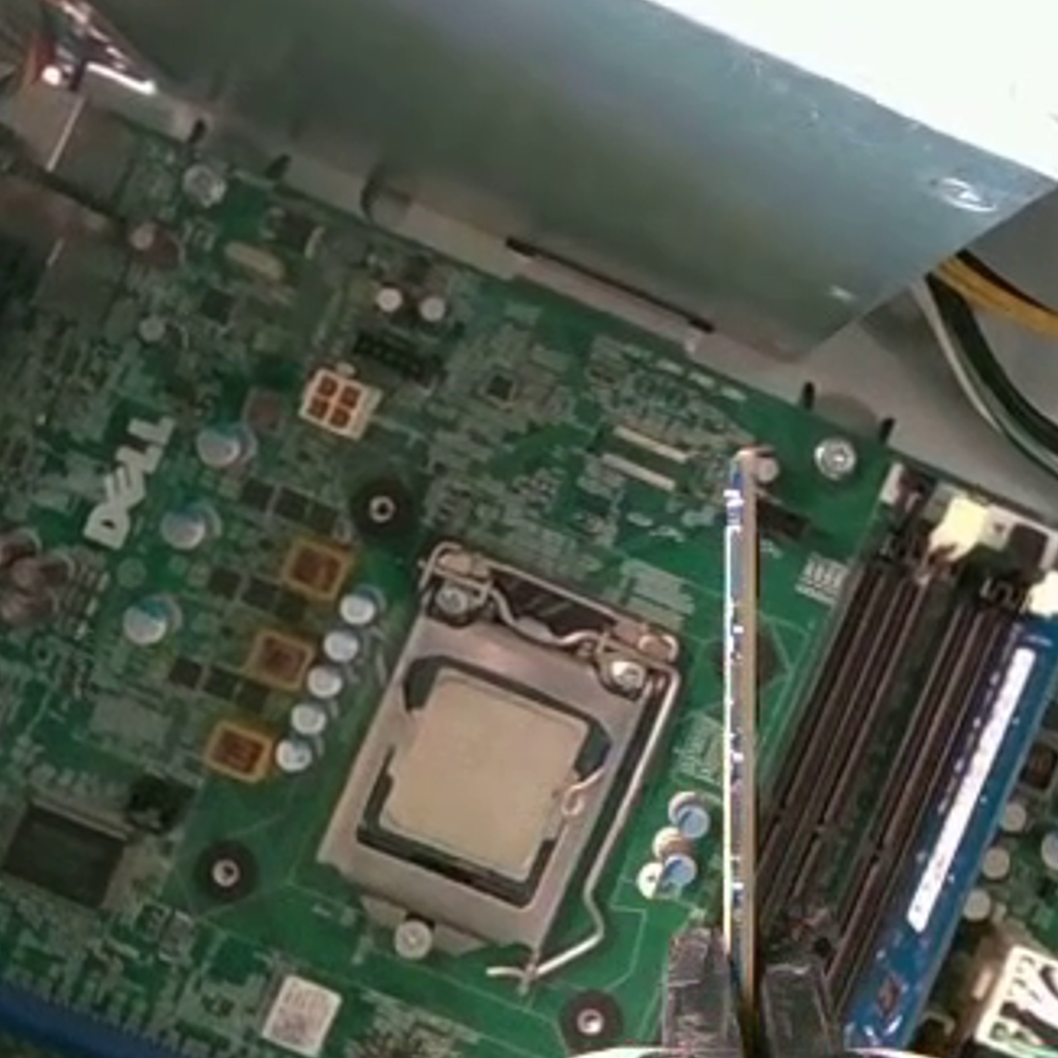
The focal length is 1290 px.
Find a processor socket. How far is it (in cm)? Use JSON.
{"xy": [514, 735], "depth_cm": 24.2}
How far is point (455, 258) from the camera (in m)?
0.259
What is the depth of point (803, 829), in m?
0.245
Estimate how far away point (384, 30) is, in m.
0.151
